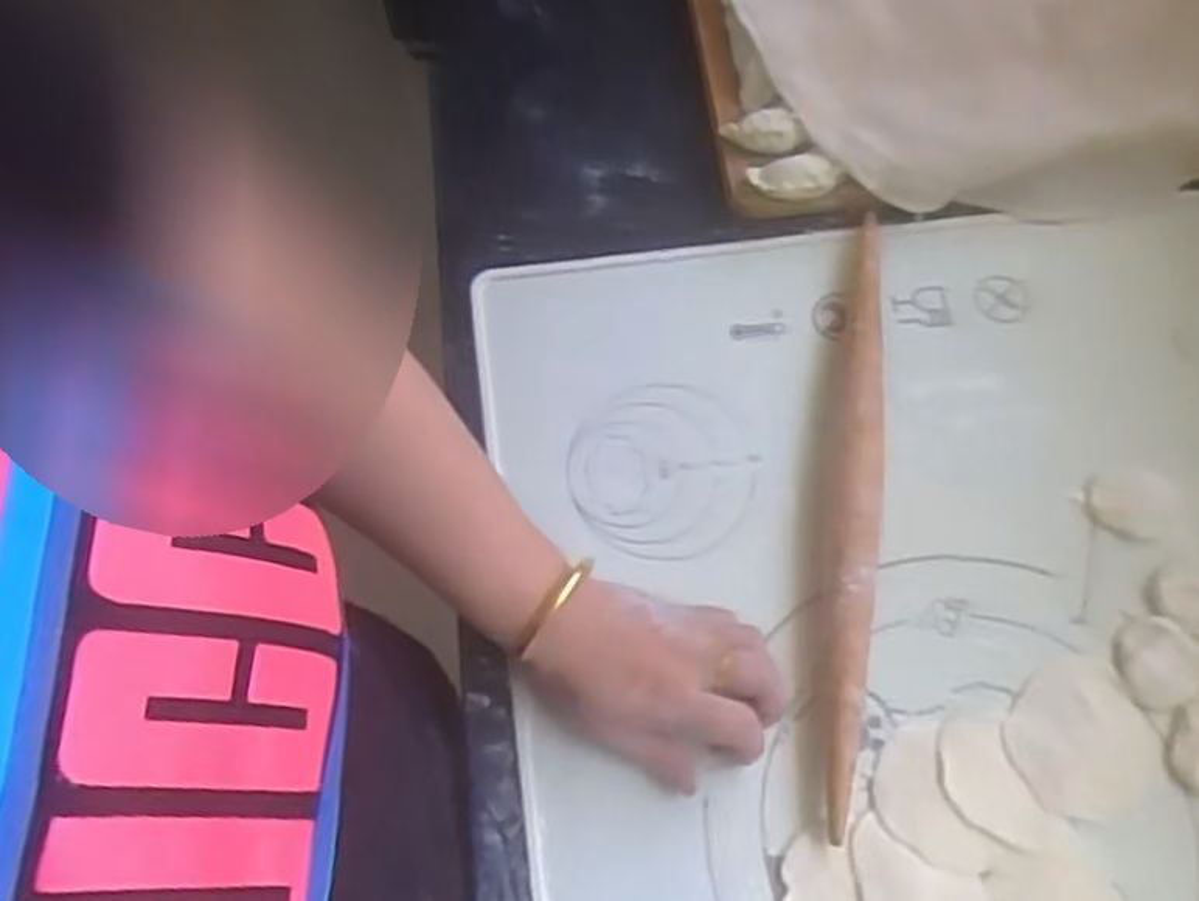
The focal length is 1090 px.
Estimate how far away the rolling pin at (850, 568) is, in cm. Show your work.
Opposite edges: (874, 217), (831, 843)
Actual size ≈ 32.3 cm
Size in the image = √((874 - 831)² + (843 - 217)²) = 627 px
Depth = focal length · actual size / size in the image = 1090 · 32.3 / 627 = 56.2 cm
